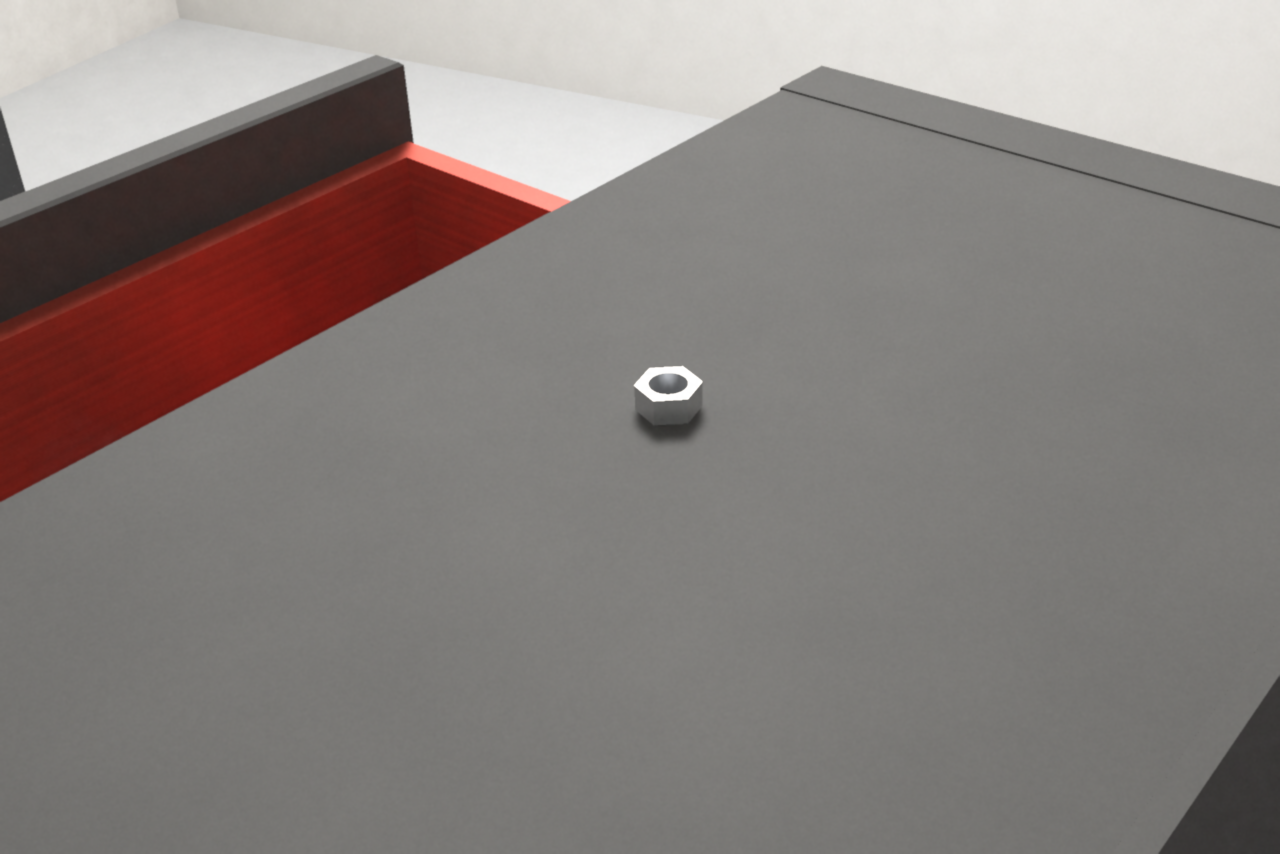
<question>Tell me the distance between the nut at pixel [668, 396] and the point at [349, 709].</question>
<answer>about 7.6 centimetres</answer>
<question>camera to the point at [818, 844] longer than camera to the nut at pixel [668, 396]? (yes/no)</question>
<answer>no</answer>
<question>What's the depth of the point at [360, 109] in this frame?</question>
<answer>about 42.1 centimetres</answer>
